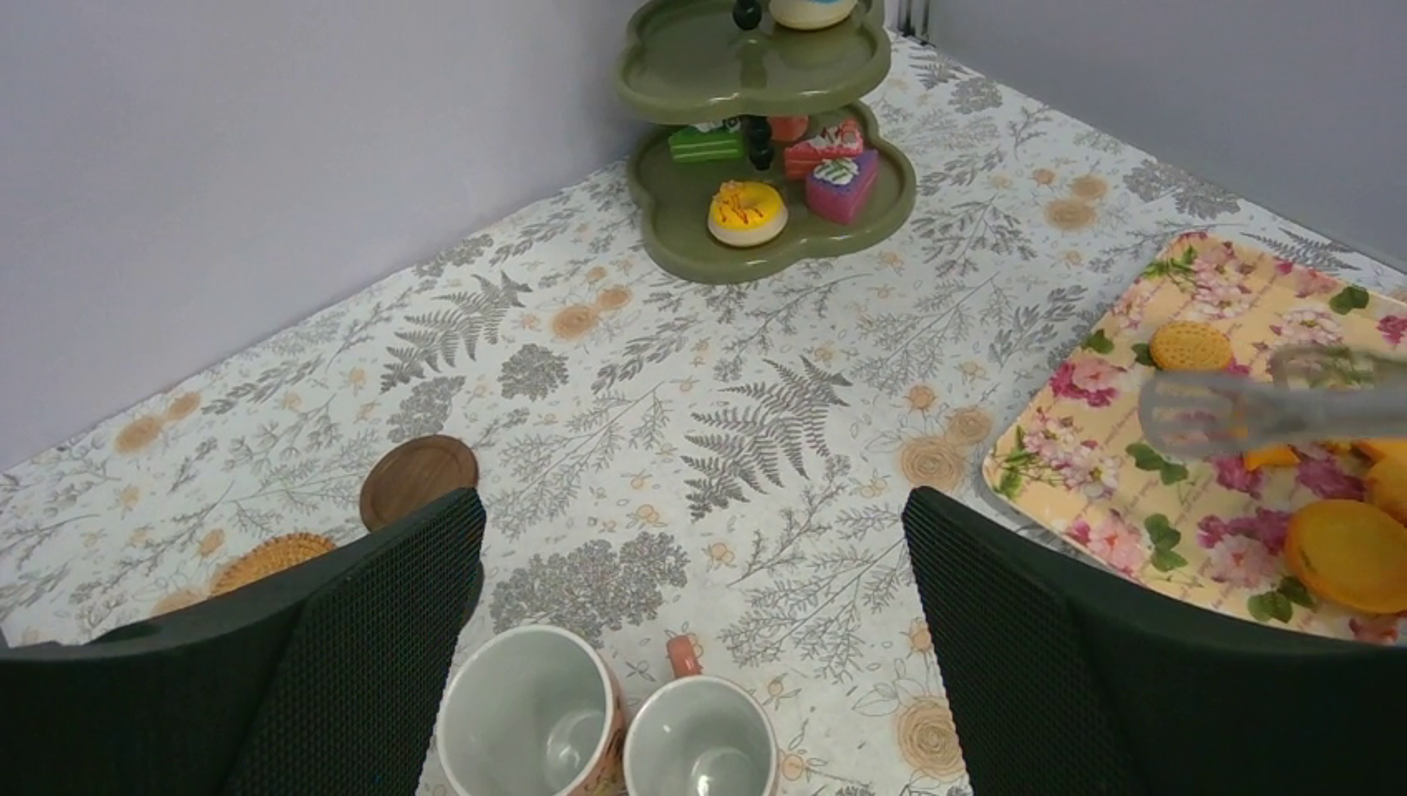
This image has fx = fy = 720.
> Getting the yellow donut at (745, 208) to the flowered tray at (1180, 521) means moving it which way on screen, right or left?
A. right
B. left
A. right
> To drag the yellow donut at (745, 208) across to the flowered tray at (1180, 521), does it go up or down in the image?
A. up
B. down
B. down
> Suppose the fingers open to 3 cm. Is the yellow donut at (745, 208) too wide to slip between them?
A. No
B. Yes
B. Yes
